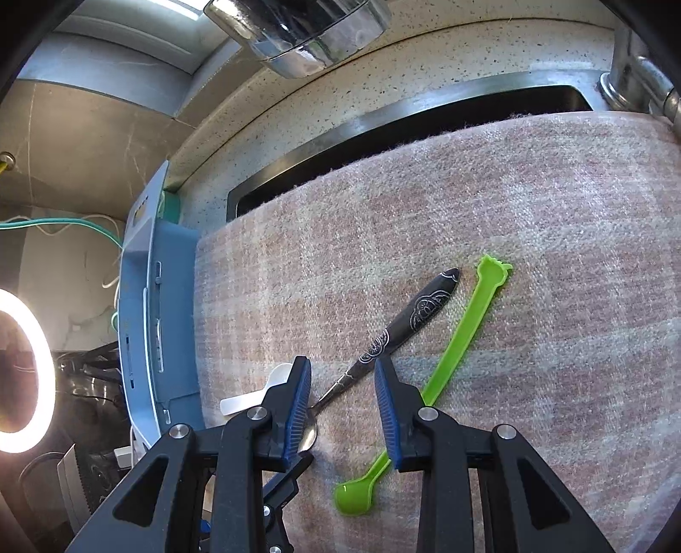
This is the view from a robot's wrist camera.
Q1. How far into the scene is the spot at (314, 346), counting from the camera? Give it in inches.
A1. Roughly 5.8 inches.

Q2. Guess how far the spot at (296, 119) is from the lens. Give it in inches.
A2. Roughly 8.7 inches.

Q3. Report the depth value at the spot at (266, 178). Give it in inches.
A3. Roughly 9.1 inches.

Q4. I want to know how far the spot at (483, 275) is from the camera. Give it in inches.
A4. Roughly 3.9 inches.

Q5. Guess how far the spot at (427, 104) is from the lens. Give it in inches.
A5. Roughly 5.8 inches.

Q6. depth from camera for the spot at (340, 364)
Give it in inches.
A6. Roughly 5.4 inches.

